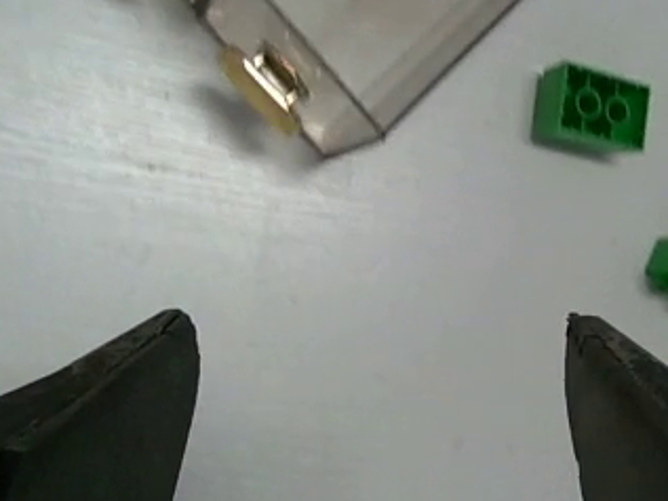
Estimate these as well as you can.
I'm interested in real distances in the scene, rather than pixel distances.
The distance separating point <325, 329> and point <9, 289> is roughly 4.7 in.
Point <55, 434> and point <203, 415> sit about 9.3 in from each other.
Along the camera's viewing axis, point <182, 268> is 12.9 in out.
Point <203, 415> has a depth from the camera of 12.9 in.
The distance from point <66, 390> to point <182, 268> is 8.7 in.
